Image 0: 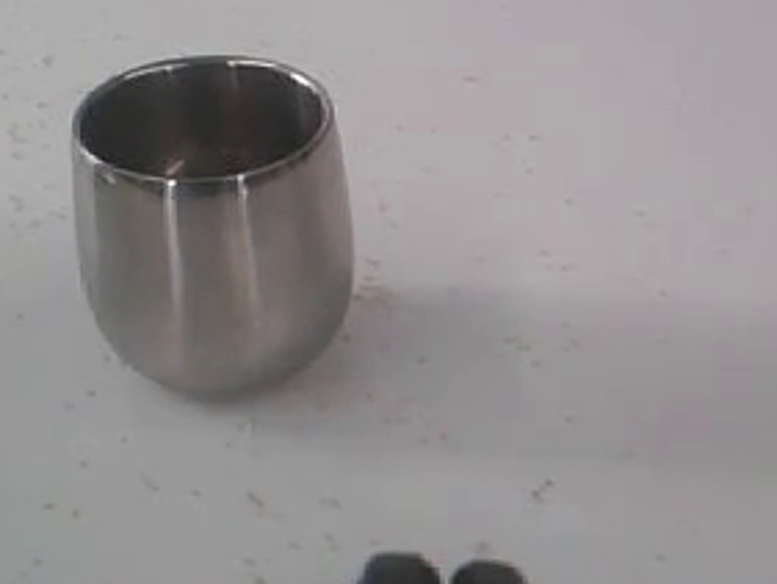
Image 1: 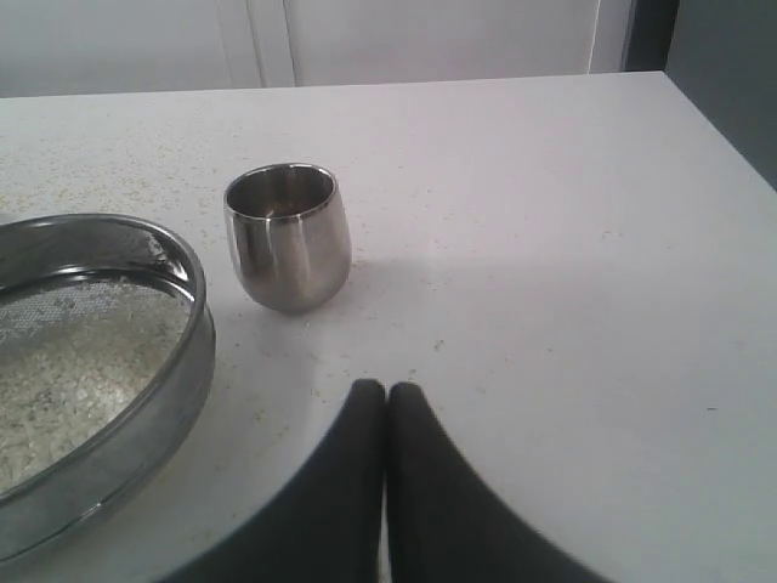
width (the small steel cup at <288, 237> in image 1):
2.9in
